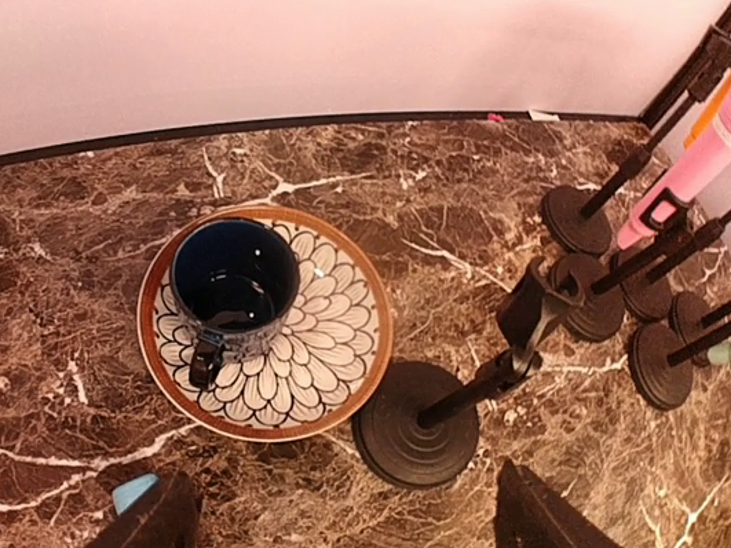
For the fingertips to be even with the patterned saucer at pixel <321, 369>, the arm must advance 24 cm.
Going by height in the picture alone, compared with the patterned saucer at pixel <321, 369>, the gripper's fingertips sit lower.
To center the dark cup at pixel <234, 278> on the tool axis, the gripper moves 9 cm to the left and 9 cm down.
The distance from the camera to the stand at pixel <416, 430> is 36 cm.
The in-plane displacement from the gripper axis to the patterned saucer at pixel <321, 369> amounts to 2 cm to the left and 16 cm down.
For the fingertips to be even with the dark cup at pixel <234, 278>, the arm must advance 27 cm.
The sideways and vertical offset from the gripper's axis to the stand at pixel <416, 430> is 6 cm to the right and 19 cm down.
